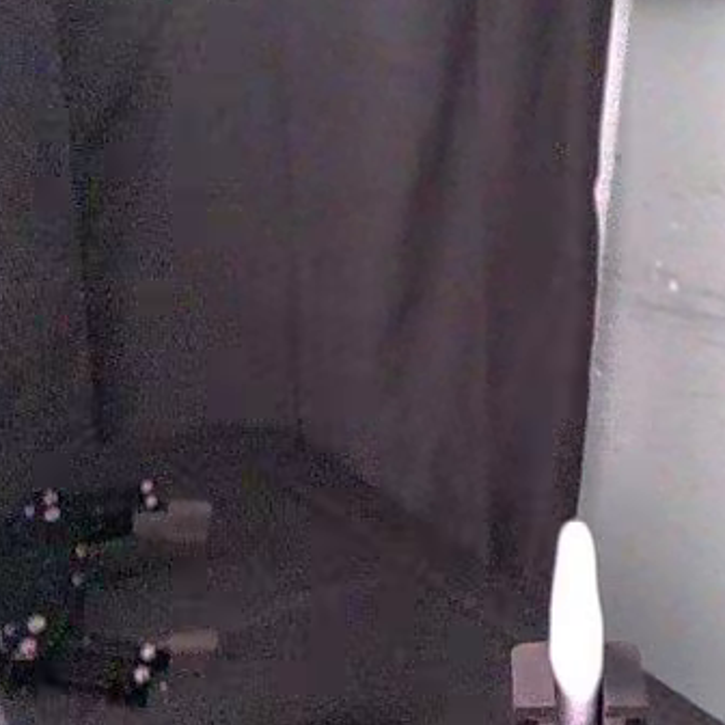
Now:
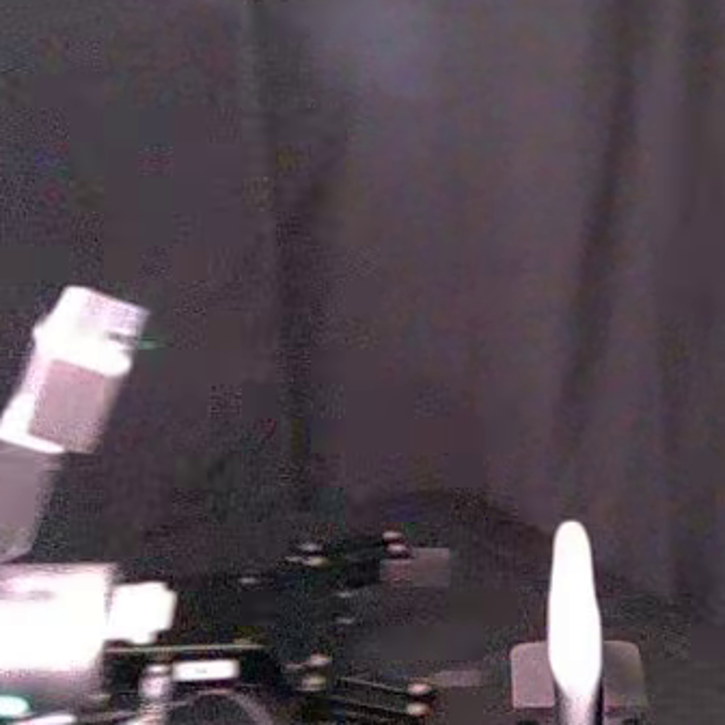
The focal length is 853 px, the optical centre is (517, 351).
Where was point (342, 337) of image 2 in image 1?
[146, 260]
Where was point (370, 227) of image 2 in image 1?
[181, 144]
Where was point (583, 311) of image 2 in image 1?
[410, 250]
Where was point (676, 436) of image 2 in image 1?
[499, 381]
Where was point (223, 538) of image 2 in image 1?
[2, 468]
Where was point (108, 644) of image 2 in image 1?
out of view
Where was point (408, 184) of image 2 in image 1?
[226, 101]
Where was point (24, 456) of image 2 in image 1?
out of view
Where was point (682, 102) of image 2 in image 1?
[525, 42]
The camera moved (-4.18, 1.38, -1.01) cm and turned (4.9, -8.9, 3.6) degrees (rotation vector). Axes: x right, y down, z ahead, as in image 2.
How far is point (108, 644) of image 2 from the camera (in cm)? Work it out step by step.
Same point in image 1: out of view, so can't triangulate
Estimated depth ≈ 32.2 cm
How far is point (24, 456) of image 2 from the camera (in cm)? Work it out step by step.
Same point in image 1: out of view, so can't triangulate
Estimated depth ≈ 27.2 cm
